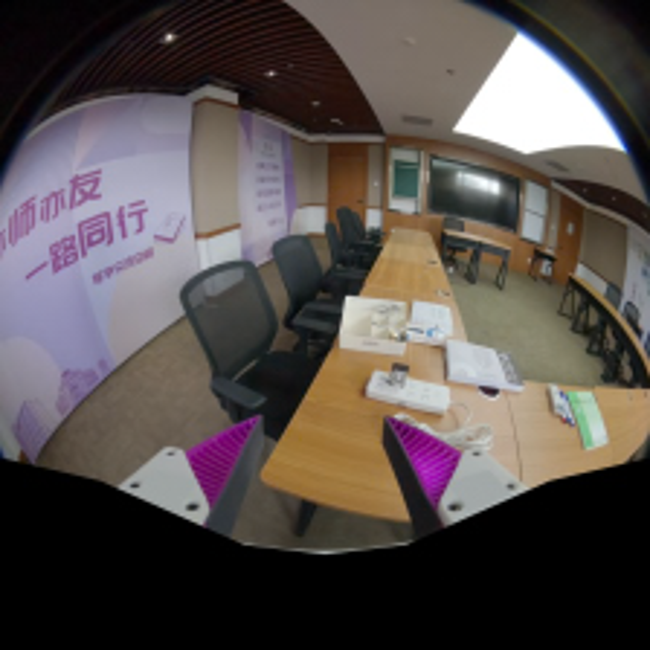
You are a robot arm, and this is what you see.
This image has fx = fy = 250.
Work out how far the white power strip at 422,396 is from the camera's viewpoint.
Approximately 24 in
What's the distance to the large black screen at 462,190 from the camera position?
Approximately 170 in
